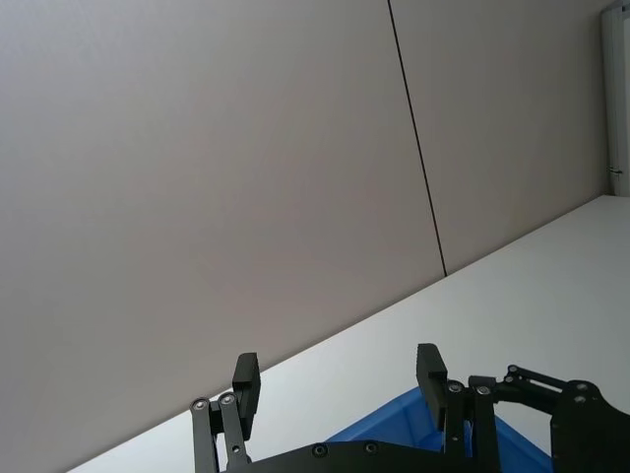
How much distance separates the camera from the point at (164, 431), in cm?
49.3 cm
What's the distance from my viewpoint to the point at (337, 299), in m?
0.601 m
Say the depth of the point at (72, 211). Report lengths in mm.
435 mm
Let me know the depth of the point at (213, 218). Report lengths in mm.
502 mm
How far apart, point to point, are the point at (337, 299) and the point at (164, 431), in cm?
29.3 cm
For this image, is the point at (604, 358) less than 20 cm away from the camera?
No
